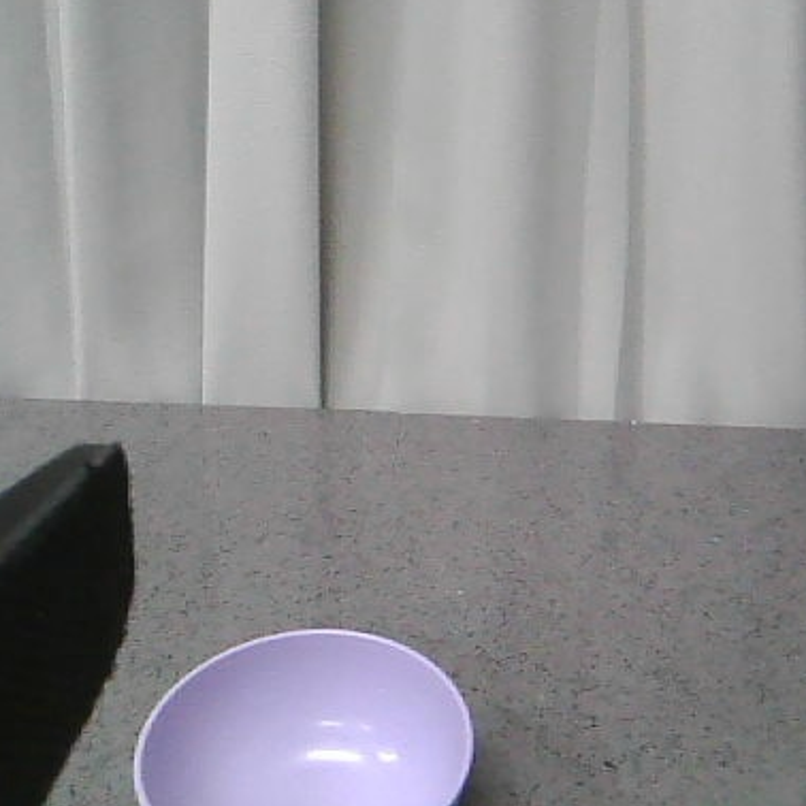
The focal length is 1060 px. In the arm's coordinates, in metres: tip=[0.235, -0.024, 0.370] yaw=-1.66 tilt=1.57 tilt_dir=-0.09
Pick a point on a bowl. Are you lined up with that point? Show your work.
Bowl: at (301, 717)
Where the gripper would land if lowered straight down: below the image
Offset right in the image ≈ -0.076 m
Offset up in the image ≈ 0.277 m
Image right, in the arm's axes = (cos(yaw), sin(yaw)) = (cos(-1.66), sin(-1.66)) = (-0.089, -0.996)
Image up, in the arm's axes = (-sin(yaw), cos(yaw)) = (0.996, -0.089)
Move = offset right × image right + offset up × image up = -0.076 × (-0.089, -0.996) + 0.277 × (0.996, -0.089) = (0.283, 0.051) m
Target = tip + move = (0.235, -0.024) + (0.283, 0.051) = (0.518, 0.027) m
Length of the move = √(0.283² + 0.051²) = 0.288 m
Lined up (within 0.02 m)? 0.288 ≥ 0.02, so no
